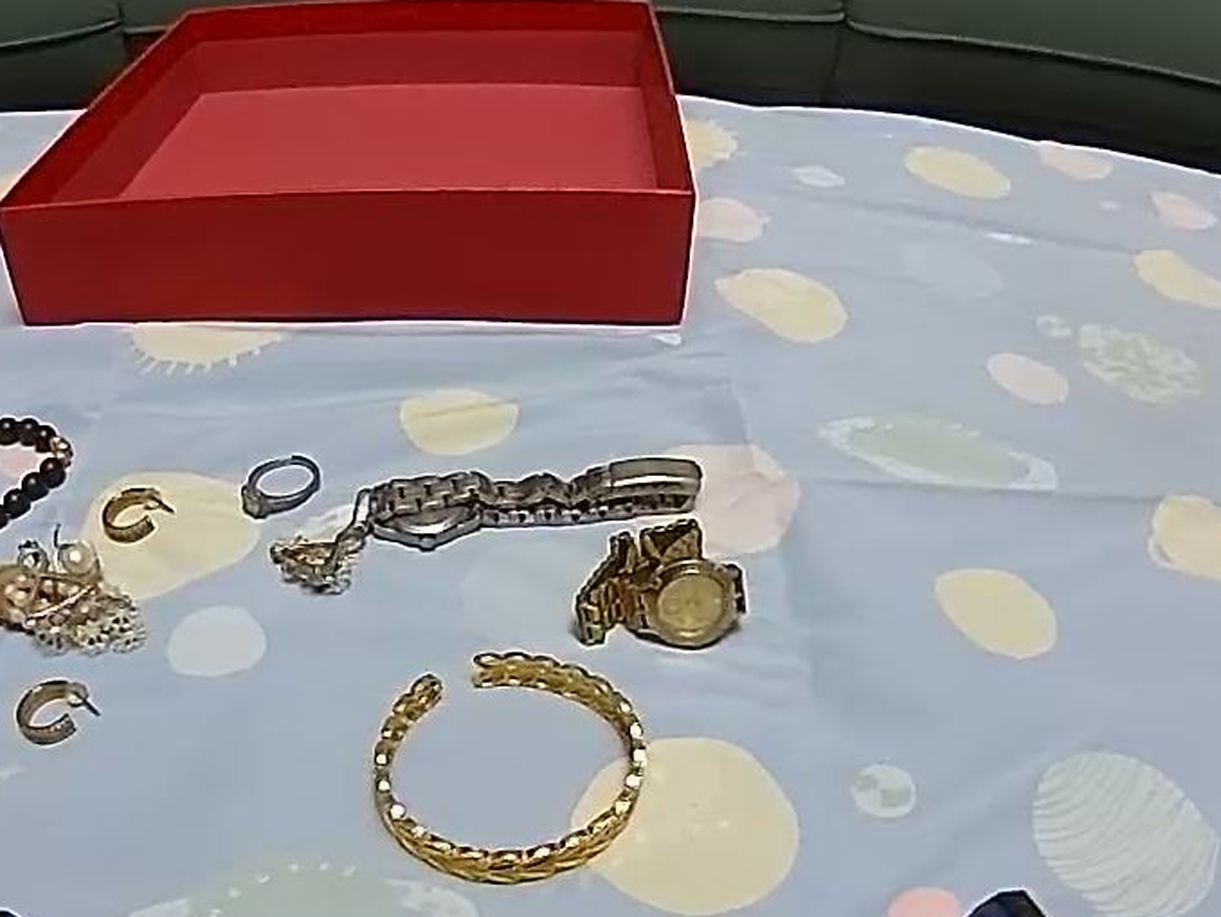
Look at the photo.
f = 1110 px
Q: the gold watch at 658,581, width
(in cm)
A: 4.0
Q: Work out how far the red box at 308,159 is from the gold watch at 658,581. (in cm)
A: 30.2
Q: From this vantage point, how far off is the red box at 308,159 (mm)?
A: 472
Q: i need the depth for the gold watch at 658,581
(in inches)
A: 10.8
